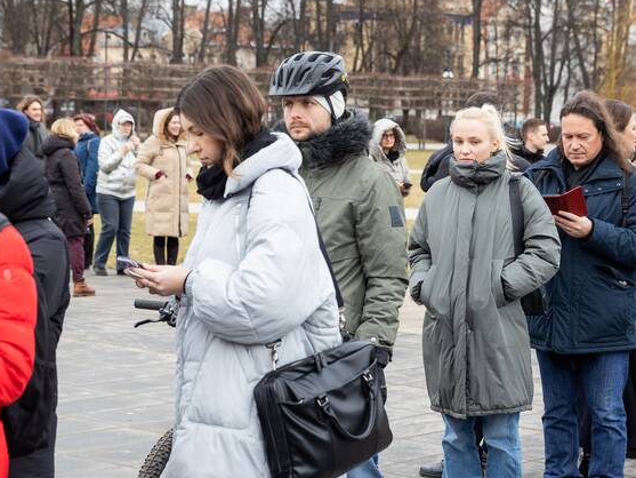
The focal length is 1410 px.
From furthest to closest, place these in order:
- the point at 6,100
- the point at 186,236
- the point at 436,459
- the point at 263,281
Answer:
the point at 6,100, the point at 186,236, the point at 436,459, the point at 263,281

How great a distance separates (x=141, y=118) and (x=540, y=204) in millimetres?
52555

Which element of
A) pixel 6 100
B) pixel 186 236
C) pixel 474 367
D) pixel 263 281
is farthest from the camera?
pixel 6 100

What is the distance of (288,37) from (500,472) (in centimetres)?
6237

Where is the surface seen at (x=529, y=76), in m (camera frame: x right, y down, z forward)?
(9.82, -7.57, 65.35)

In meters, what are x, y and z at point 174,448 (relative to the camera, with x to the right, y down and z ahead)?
(-0.37, 0.54, 3.61)

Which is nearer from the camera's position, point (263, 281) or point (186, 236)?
point (263, 281)

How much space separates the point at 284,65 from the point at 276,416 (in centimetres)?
165

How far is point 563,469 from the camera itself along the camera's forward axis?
6173mm

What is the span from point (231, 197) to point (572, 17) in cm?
5865

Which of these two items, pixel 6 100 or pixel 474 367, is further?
pixel 6 100

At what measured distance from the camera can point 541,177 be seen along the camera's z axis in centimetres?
643

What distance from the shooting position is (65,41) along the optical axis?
6531 cm

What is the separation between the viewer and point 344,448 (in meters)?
3.61

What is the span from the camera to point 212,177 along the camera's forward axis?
370 cm

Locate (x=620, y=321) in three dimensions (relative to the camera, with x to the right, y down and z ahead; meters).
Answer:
(1.31, 0.36, 6.04)

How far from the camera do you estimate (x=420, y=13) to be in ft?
222

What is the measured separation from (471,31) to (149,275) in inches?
3058

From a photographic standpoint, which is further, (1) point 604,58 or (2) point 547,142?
(1) point 604,58

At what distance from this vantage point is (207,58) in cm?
6426

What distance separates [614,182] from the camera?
20.4 feet

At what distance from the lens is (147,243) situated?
63.0 feet

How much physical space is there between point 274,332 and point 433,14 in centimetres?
6550
